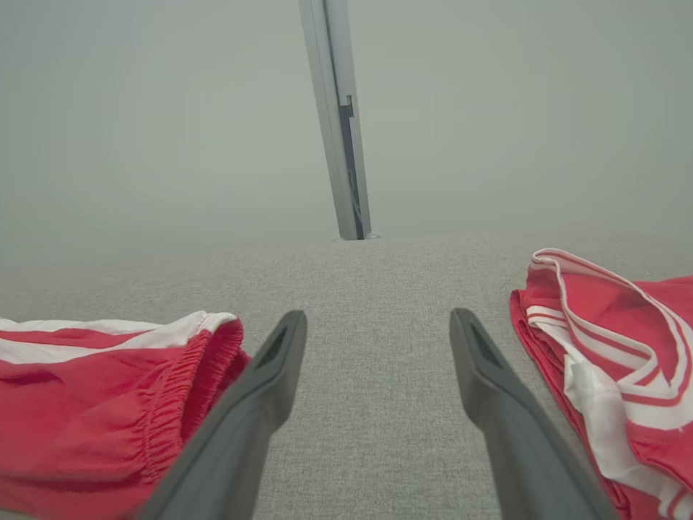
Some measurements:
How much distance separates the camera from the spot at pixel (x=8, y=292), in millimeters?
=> 455
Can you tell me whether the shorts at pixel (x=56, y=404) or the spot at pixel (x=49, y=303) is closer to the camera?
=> shorts at pixel (x=56, y=404)
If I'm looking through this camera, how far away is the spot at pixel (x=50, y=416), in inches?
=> 8.0
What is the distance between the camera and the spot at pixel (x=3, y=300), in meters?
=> 0.434
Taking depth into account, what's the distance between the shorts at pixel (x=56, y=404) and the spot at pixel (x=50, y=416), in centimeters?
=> 0.8
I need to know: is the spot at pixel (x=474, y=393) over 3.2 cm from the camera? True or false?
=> true
